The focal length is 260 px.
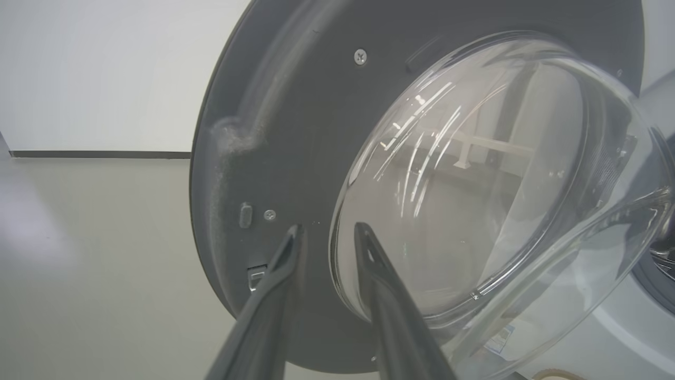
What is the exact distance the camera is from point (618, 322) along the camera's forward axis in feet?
1.221

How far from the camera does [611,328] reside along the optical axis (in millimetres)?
381

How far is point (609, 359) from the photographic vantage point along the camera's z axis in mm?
396

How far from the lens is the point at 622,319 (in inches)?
14.52

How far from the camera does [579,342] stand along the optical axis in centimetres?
42.3
